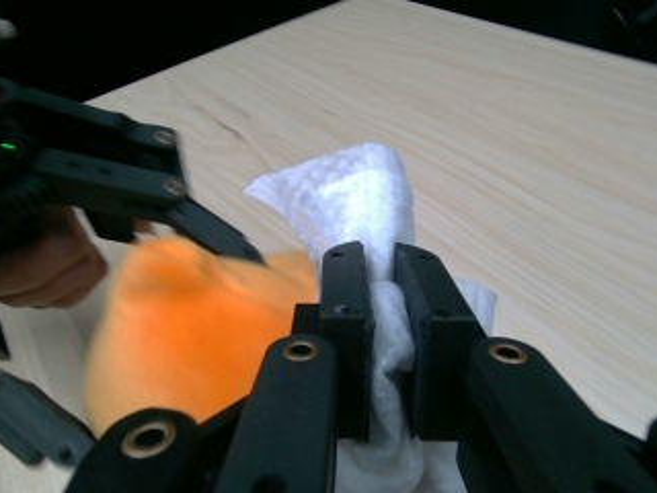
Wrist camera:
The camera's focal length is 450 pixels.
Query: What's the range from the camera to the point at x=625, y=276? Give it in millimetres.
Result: 248 millimetres
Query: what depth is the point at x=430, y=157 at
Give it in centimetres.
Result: 34.4 centimetres
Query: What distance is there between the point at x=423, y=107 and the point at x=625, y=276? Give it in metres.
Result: 0.220 metres
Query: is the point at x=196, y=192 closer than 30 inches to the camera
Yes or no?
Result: yes
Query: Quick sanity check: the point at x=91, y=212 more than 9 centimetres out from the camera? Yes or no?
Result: yes
